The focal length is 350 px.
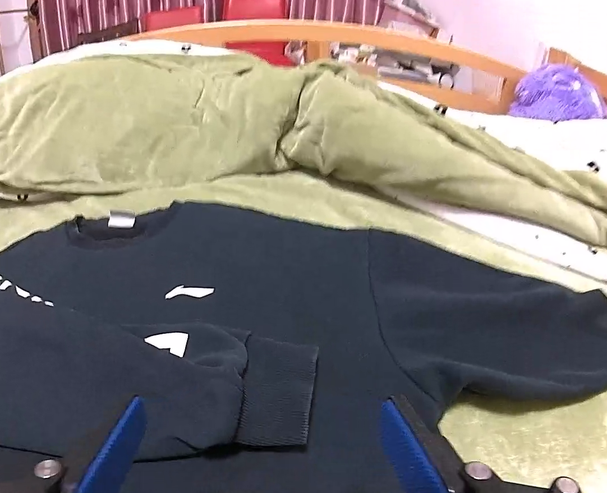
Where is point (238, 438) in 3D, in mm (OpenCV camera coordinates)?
(-39, 119, 188)

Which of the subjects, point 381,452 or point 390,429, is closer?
point 390,429

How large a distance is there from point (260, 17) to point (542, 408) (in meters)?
2.080

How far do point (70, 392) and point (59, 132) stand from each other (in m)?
0.496

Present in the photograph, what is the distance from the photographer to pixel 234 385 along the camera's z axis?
20.4 cm

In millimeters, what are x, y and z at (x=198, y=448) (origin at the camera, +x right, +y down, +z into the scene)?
(-66, 128, 185)

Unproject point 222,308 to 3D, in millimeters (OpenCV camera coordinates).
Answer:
(-72, 54, 299)

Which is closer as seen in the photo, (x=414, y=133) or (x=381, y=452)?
(x=381, y=452)

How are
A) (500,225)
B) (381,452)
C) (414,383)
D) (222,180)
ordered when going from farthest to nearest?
(222,180), (500,225), (414,383), (381,452)

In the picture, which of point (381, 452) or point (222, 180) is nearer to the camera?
point (381, 452)

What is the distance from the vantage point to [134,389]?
0.209m

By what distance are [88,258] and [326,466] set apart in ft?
1.118

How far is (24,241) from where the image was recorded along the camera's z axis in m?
0.387

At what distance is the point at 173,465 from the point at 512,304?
0.343 m

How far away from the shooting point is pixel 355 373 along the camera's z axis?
0.248m

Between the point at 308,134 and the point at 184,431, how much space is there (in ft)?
1.494

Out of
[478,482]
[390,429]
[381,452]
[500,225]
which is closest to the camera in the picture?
[478,482]

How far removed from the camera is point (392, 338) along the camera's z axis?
0.278m

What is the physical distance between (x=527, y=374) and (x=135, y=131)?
2.067ft

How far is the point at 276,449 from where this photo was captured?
19.7cm

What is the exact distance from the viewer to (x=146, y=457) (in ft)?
0.588

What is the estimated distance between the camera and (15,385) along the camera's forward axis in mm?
193

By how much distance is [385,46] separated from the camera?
0.832m
